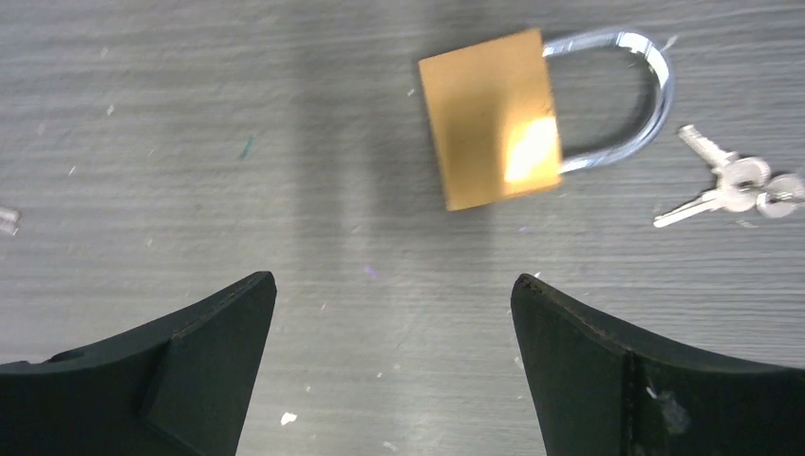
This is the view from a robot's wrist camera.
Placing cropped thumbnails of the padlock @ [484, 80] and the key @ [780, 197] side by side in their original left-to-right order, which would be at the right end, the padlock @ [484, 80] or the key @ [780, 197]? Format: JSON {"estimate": "the key"}
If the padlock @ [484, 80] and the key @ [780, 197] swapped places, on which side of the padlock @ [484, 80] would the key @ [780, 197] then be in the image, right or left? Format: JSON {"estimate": "left"}
